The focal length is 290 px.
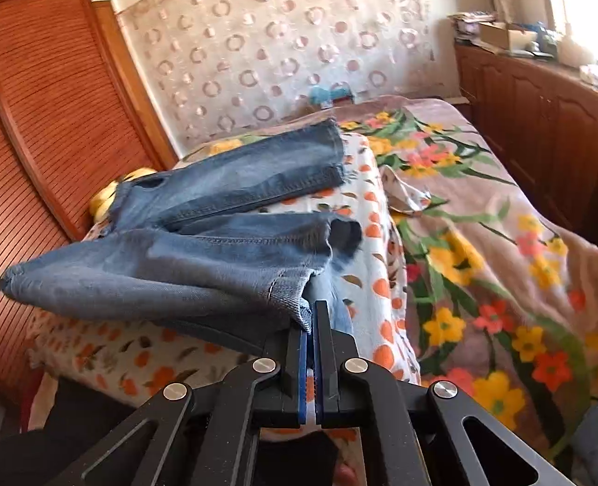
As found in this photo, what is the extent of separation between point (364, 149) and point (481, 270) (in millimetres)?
339

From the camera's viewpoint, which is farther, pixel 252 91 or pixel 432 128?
pixel 252 91

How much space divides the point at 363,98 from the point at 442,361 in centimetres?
193.4

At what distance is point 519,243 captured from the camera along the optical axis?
0.497 metres

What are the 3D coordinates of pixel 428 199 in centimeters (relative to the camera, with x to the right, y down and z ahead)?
(34.1, -11.5, 70.2)

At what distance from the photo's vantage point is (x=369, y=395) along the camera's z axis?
0.067 meters

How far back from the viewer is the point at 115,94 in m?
1.111

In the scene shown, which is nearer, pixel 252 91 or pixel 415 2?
pixel 415 2

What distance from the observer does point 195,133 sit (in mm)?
2218

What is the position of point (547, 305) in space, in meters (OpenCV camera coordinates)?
(0.454, 0.117, 0.376)

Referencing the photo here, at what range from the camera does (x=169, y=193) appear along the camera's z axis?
500 millimetres

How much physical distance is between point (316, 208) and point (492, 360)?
386 millimetres

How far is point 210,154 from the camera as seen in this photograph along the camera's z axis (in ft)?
4.579

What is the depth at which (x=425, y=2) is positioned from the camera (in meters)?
1.305

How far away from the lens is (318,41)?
1.665 metres

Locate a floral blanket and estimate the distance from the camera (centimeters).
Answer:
[496,245], 52.2 centimeters

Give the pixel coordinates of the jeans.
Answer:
(194, 254)

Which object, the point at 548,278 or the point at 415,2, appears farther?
the point at 415,2

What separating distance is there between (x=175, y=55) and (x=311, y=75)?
108.7 centimetres
